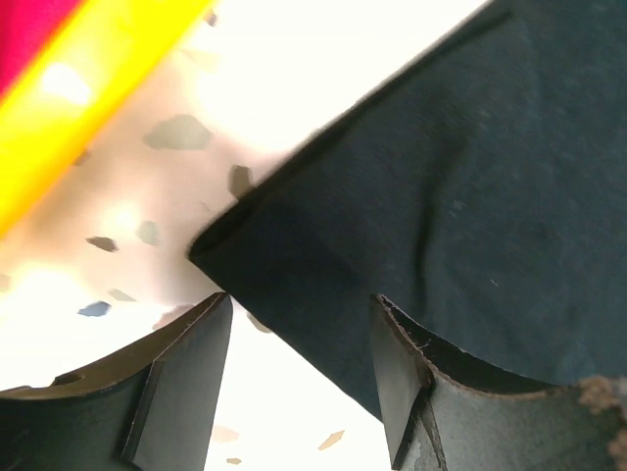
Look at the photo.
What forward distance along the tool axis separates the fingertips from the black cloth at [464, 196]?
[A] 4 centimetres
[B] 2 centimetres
A
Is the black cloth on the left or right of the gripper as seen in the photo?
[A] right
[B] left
A
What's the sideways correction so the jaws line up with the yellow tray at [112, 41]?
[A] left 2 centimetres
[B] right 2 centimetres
A
